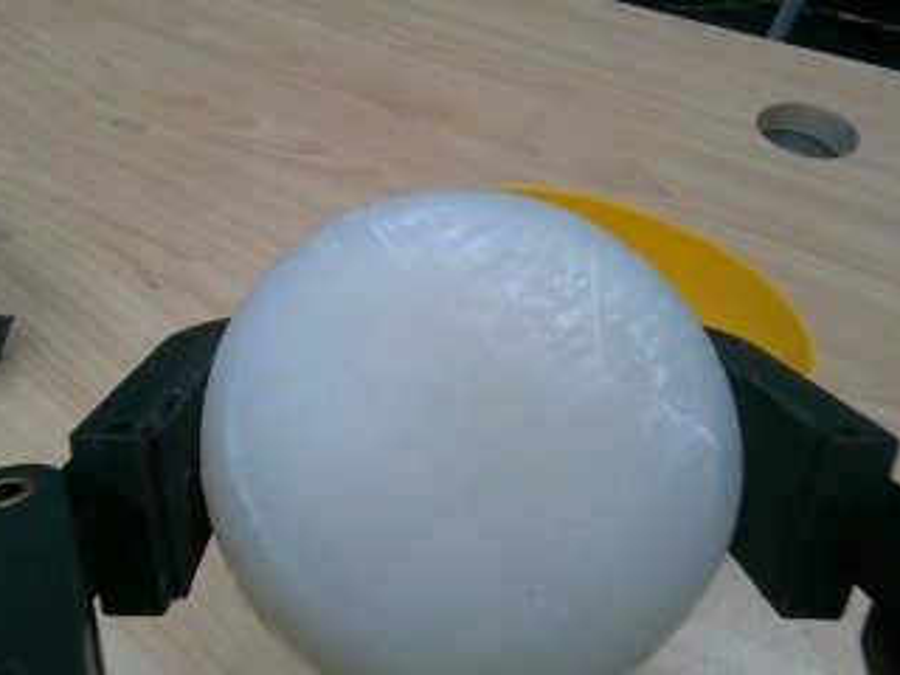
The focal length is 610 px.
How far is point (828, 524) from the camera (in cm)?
7.0
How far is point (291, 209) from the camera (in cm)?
29.6
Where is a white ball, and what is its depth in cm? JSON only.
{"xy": [471, 468], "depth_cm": 6.6}
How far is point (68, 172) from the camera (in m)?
0.321
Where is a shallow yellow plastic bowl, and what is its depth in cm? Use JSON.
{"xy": [732, 296], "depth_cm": 19.5}
